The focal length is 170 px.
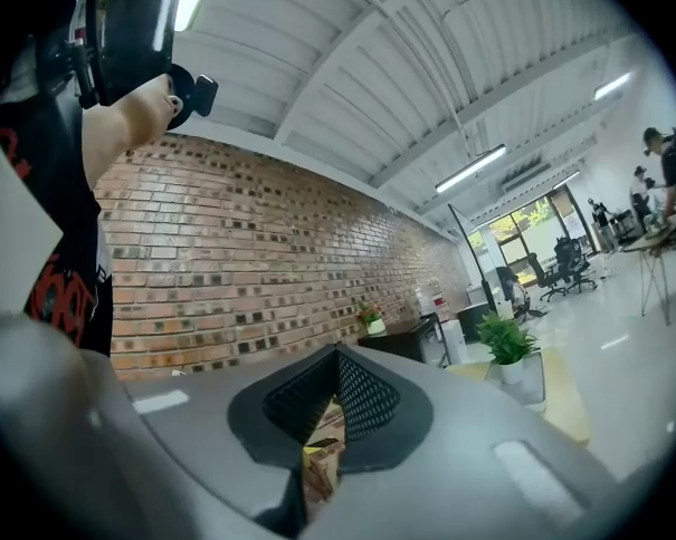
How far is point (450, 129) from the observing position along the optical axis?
4.810 feet

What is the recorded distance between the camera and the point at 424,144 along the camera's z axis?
1.758 m

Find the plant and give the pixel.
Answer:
(506,343)

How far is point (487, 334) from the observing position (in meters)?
0.467

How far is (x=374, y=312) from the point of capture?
1.094m

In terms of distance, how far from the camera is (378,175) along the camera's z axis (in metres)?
2.343

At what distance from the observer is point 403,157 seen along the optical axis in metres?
2.005
